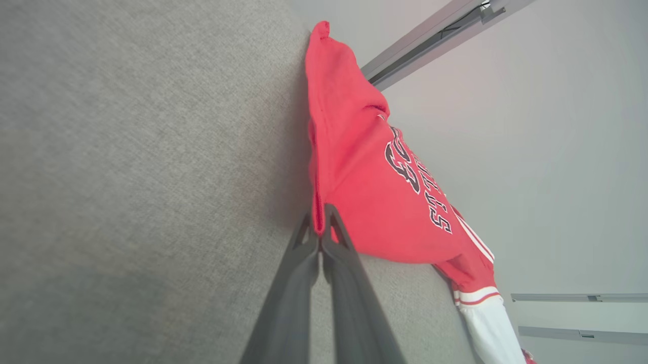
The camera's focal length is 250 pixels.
- Depth to the point at (192, 133), please. No need to be exact.
- About 0.12 m.
- Depth-wise, how much farther is the point at (274, 22) than the point at (262, 235)? No need to be exact.
- I'd say 0.07 m.
- dist the point at (257, 206) to the point at (164, 240)? No need to be exact.
- My estimate is 0.05 m.
- camera to the point at (257, 206) distance pls
No need to be exact.
- Roughly 0.14 m.
- What is the distance between the camera and the point at (58, 73)? No need to be exact.
- Roughly 0.09 m from the viewpoint.
